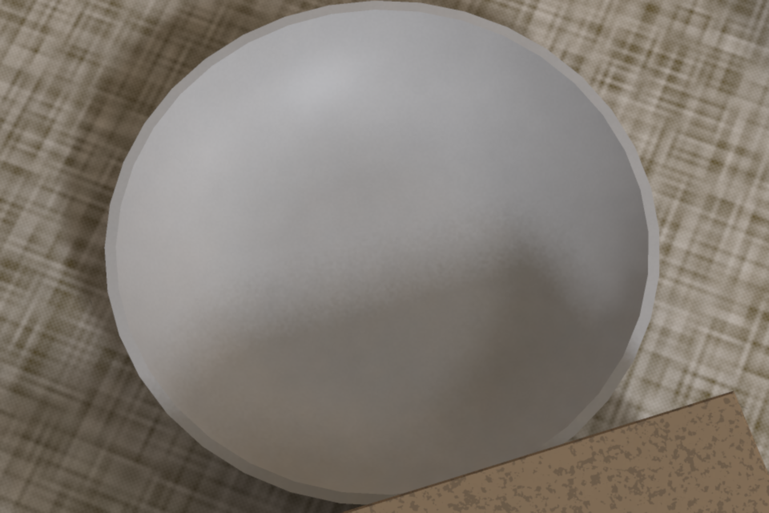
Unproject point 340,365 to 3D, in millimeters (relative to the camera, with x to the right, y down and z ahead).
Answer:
(-12, 30, 567)

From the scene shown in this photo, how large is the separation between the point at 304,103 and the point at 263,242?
0.140 ft

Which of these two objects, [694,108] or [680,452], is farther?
[694,108]

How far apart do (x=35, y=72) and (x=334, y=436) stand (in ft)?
0.487

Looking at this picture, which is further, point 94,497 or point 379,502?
point 94,497

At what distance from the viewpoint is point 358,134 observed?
1.950 feet

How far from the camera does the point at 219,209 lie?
0.582 m

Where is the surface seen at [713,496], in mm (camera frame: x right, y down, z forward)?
(74, 54, 462)

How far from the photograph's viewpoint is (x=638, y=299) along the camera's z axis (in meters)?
0.549

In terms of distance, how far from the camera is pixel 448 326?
1.875ft

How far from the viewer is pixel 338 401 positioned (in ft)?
1.845

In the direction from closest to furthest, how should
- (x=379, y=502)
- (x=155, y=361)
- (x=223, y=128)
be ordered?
(x=379, y=502), (x=155, y=361), (x=223, y=128)

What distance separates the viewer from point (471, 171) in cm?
59.1

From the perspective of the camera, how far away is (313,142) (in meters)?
0.593

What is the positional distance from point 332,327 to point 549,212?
0.070 m

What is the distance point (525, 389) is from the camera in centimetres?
55.7

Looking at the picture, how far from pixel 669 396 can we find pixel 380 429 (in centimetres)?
8.1
